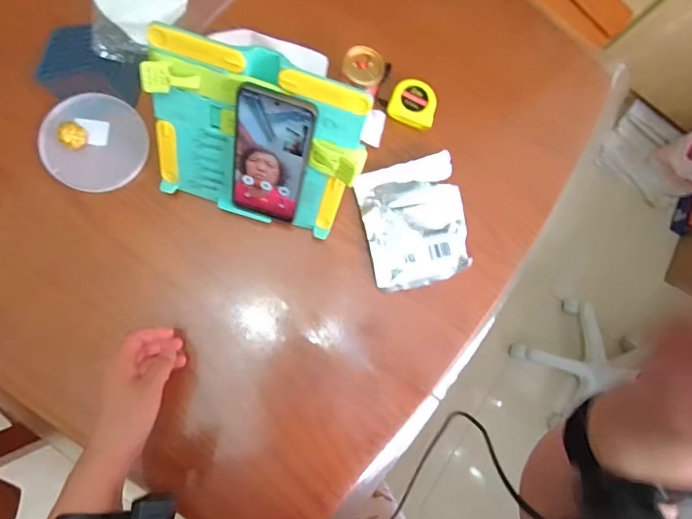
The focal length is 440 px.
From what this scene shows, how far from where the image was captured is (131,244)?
51.6cm

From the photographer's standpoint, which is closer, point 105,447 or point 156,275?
point 105,447

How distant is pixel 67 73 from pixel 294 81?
0.324m

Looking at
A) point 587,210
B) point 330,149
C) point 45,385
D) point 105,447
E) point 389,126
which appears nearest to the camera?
point 105,447

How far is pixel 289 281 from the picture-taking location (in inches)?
21.39

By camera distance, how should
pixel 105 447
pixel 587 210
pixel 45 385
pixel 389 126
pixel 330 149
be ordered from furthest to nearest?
pixel 587 210, pixel 389 126, pixel 45 385, pixel 330 149, pixel 105 447

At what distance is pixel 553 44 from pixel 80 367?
0.729 metres

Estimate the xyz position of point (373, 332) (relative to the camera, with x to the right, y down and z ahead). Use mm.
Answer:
(34, 90, 544)

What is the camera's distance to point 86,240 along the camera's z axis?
1.671 feet

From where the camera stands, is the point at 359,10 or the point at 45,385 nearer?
the point at 45,385

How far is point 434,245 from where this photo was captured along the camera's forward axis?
1.781 ft

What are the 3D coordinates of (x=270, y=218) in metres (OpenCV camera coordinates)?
(-0.091, -0.049, 0.523)

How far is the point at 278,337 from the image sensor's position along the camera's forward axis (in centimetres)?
53.2

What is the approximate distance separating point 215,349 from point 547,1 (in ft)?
3.293

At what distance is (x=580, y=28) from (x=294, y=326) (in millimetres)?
936

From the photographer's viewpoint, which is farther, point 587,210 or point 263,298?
point 587,210

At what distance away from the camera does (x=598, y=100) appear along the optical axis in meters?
0.586

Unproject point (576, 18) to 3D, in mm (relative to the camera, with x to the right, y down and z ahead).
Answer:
(507, -529, 961)

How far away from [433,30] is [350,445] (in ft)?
1.877

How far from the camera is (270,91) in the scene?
393 millimetres

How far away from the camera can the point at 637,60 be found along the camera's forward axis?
1105mm

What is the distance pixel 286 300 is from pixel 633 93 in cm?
118.4

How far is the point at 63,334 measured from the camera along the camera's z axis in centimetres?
49.4
